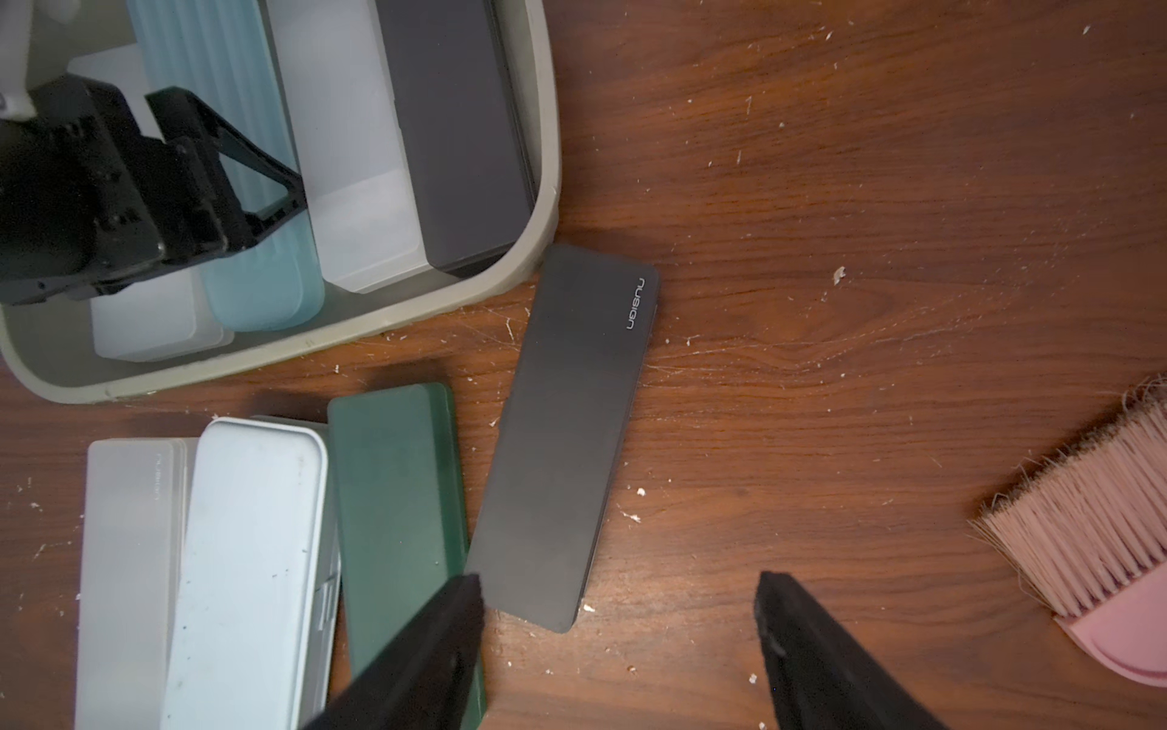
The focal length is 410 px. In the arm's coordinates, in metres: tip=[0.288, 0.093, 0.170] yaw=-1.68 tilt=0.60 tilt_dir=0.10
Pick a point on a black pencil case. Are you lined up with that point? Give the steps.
Black pencil case: pixel (569, 429)
Spot straight below the gripper: (635, 489)
Error right in the picture ≈ -0.036 m
Error up in the picture ≈ 0.033 m
Picture right, in the arm's axes = (cos(yaw), sin(yaw)) = (cos(-1.68), sin(-1.68)) = (-0.109, -0.994)
Picture up, in the arm's axes = (-sin(yaw), cos(yaw)) = (0.994, -0.109)
Move = error right * picture right + error up * picture up = -0.036 * (-0.109, -0.994) + 0.033 * (0.994, -0.109) = (0.037, 0.032) m
New position = tip + move = (0.288, 0.093) + (0.037, 0.032) = (0.325, 0.125) m
Length of the move = sqrt(0.037^2 + 0.032^2) = 0.049 m
Lined up (within 0.02 m)? 0.049 >= 0.02, so no
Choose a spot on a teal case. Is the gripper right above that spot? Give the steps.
Teal case: pixel (253, 297)
Spot straight below the gripper: (635, 489)
Error right in the picture ≈ -0.248 m
Error up in the picture ≈ 0.111 m
Picture right, in the arm's axes = (cos(yaw), sin(yaw)) = (cos(-1.68), sin(-1.68)) = (-0.109, -0.994)
Picture up, in the arm's axes = (-sin(yaw), cos(yaw)) = (0.994, -0.109)
Move = error right * picture right + error up * picture up = -0.248 * (-0.109, -0.994) + 0.111 * (0.994, -0.109) = (0.137, 0.234) m
New position = tip + move = (0.288, 0.093) + (0.137, 0.234) = (0.425, 0.327) m
Length of the move = sqrt(0.137^2 + 0.234^2) = 0.271 m
Lined up (within 0.02 m)? 0.271 >= 0.02, so no
